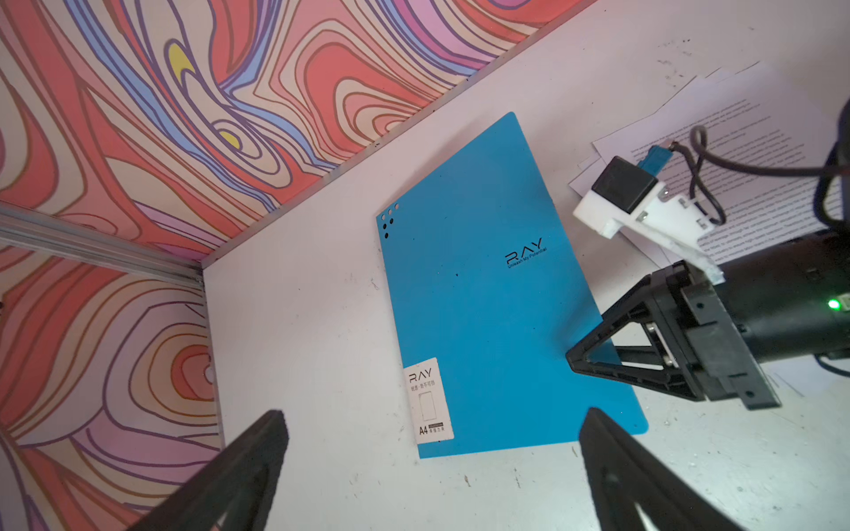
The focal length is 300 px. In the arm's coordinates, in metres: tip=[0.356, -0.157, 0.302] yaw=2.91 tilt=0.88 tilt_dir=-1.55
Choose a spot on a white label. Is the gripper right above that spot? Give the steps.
White label: at (428, 399)
Going straight down, the gripper lands at: (491, 399)
Error right in the image ≈ -0.080 m
Error up in the image ≈ -0.001 m
Image right, in the arm's axes = (cos(yaw), sin(yaw)) = (cos(2.91), sin(2.91)) = (-0.973, 0.230)
Image up, in the arm's axes = (-sin(yaw), cos(yaw)) = (-0.230, -0.973)
Move = error right * image right + error up * image up = -0.080 * (-0.973, 0.230) + (-0.001) * (-0.230, -0.973) = (0.078, -0.017) m
New position = tip + move = (0.356, -0.157) + (0.078, -0.017) = (0.434, -0.174) m
Length of the move = sqrt(0.078^2 + (-0.017)^2) = 0.080 m
Lined up (within 0.02 m)? 0.080 >= 0.02, so no
